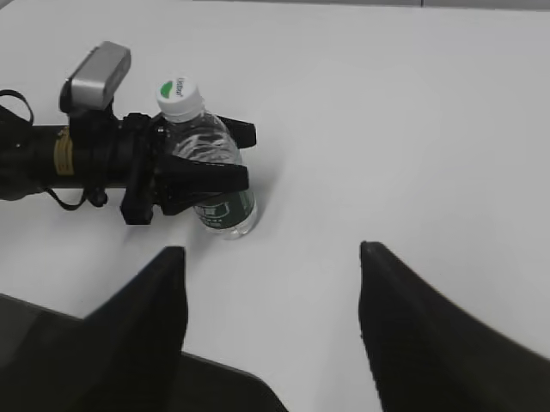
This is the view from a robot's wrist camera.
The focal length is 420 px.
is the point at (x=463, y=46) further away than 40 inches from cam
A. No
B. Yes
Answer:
A
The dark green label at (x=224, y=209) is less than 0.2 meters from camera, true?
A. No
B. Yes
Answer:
A
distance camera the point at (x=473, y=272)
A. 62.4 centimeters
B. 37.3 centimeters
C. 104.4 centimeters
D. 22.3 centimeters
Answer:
B
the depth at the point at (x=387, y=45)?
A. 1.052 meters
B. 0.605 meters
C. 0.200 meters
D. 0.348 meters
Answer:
B
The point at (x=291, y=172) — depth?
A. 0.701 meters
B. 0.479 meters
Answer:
B
